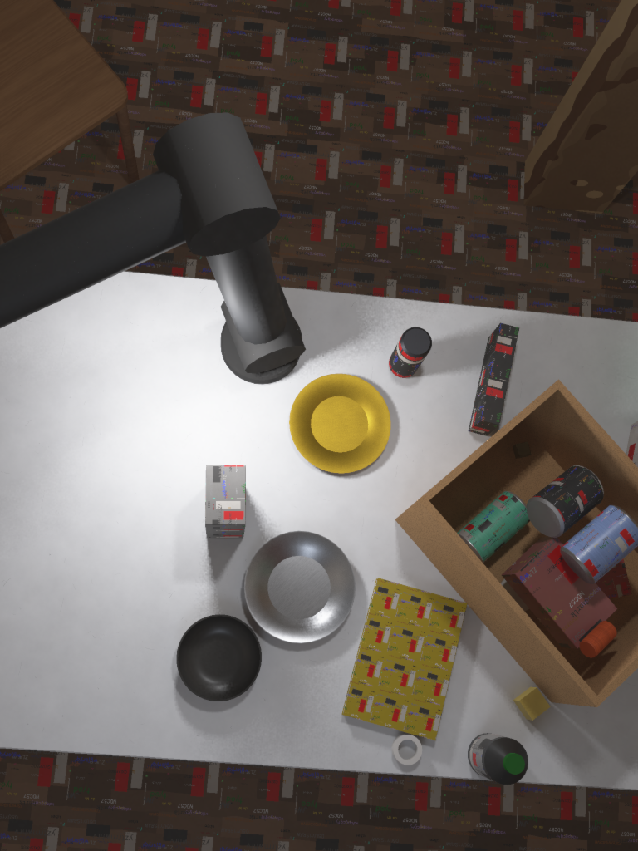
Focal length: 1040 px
Operator: To grasp the box at (225, 501), what opening width is needed?
Robot: 0.06m
Operator: Determine whether the cube at (532, 703) is narrower than 0.1m. Answer yes or no.
Robot: yes
Operator: How far away does the can at (565, 501) sit from the point where this was shot?
Robot: 1.62m
Operator: teleop here, will the book fit between the pads at 0.1m open? Answer yes or no.
Robot: no
Operator: Is the can at (565, 501) small enough across to fit a 0.04m opening? Answer yes or no.
Robot: no
Operator: Give an estimate of the overall length of the can at (565, 501).
Robot: 0.13m
